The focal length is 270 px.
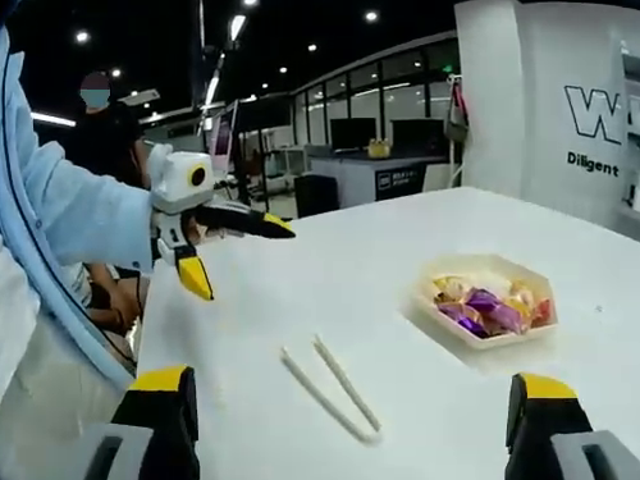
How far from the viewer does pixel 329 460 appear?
0.542ft

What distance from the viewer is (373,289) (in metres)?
0.400

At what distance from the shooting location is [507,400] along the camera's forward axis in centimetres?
18.0

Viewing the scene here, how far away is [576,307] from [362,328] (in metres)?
0.341

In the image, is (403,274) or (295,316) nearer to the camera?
(295,316)

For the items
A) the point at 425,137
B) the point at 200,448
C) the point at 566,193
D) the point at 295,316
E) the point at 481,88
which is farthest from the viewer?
the point at 425,137

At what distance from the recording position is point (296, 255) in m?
0.543

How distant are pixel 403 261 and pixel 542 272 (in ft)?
0.897

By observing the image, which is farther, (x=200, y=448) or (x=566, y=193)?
(x=566, y=193)

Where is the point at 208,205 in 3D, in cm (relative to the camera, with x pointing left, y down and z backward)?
(14.3, -4.5, -32.2)

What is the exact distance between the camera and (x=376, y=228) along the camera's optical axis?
64.1cm

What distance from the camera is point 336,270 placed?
469mm

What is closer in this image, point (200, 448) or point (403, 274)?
point (200, 448)

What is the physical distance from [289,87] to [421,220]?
6.056 m

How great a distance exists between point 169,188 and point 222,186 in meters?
0.542

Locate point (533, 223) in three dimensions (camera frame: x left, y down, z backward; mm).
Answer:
(-605, -56, -599)

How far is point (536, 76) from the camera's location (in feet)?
4.998

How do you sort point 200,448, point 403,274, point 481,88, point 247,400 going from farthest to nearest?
point 481,88 > point 403,274 > point 247,400 > point 200,448

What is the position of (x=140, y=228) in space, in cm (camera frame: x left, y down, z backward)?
(22.4, -1.7, -28.1)

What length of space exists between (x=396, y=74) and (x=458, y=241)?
4151mm

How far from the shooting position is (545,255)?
422 millimetres

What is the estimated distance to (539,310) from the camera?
0.254 metres

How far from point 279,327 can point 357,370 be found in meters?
0.125
